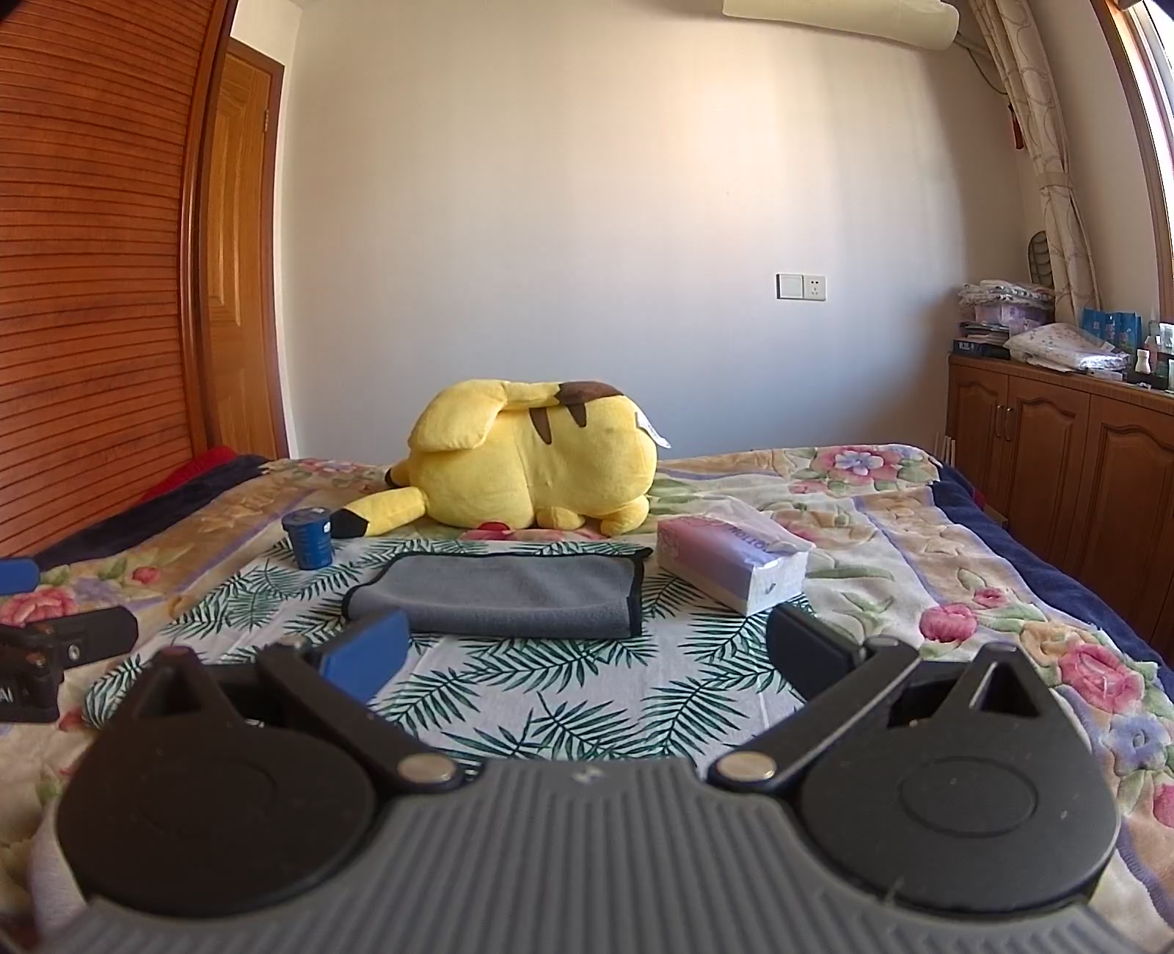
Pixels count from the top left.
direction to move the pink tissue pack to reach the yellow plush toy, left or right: left
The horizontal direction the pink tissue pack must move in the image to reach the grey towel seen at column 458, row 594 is left.
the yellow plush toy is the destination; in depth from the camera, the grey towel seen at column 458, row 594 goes farther
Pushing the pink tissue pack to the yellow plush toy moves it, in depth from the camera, farther
